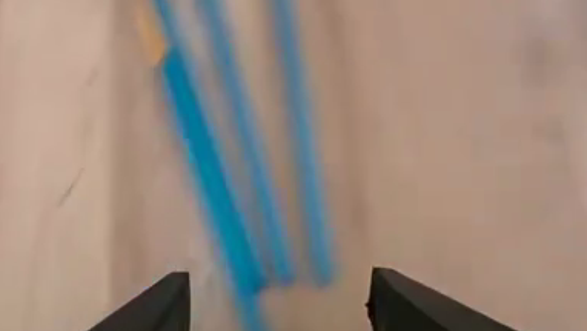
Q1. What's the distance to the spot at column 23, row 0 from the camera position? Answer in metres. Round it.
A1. Depth: 0.17 m.

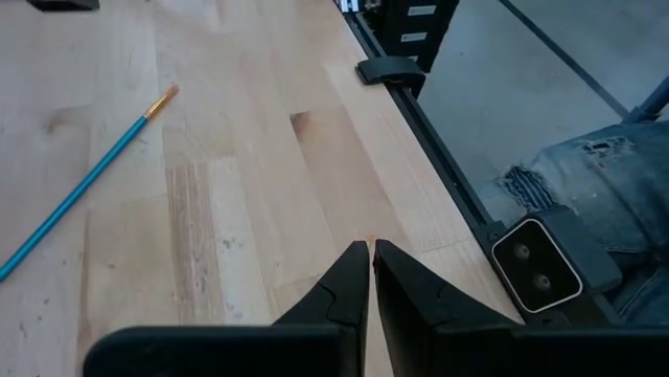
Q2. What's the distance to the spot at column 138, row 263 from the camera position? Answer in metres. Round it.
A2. Depth: 0.19 m.

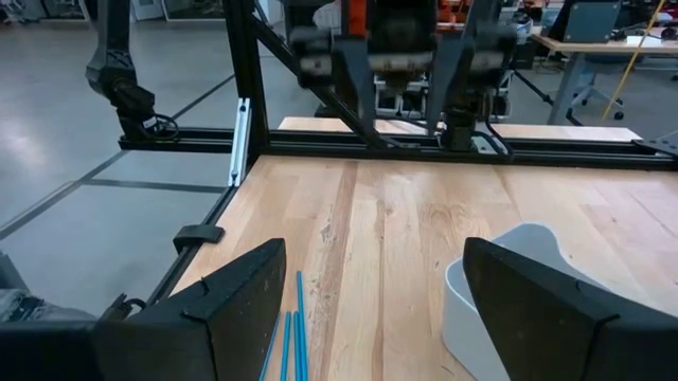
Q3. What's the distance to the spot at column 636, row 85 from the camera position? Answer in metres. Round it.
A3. Depth: 3.50 m.

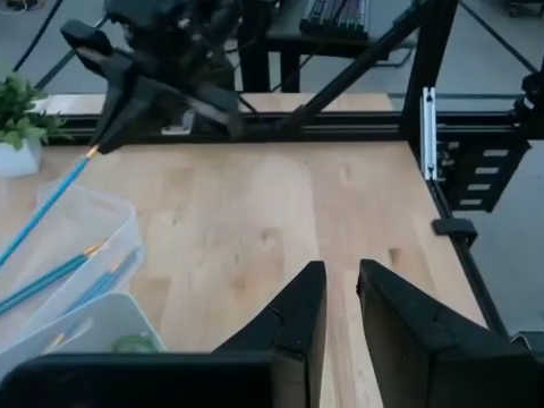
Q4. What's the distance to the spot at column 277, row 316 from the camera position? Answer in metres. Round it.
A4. Depth: 0.07 m.

